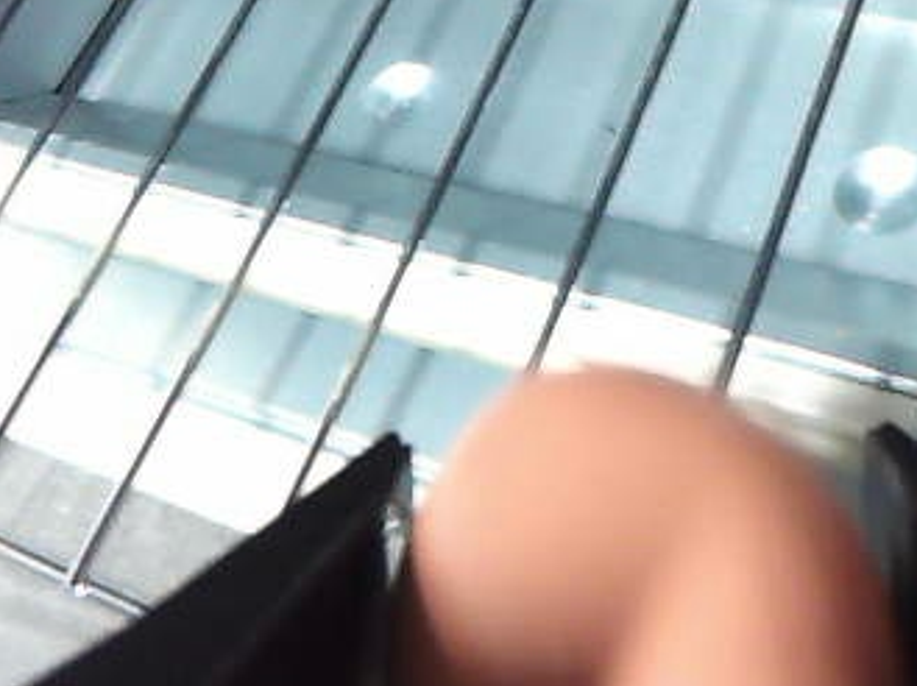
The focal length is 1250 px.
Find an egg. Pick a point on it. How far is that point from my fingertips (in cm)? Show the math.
Where the fingertips would meet: at (645, 471), depth ≈ 12.3 cm
Egg: at (648, 648), depth ≈ 9.3 cm
Forward = object depth − fingertip depth = 9.3 − 12.3 = -3.0 cm
Right of the fingertips ≈ 0.0 cm
Down from the fingertips ≈ 0.6 cm
Straight-line distance = √(forward² + right² + down²) = √((-3.0)² + 0.0² + 0.6²) = 3.1 cm
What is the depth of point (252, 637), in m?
0.08
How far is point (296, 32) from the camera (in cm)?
29.0
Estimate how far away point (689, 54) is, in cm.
25.5
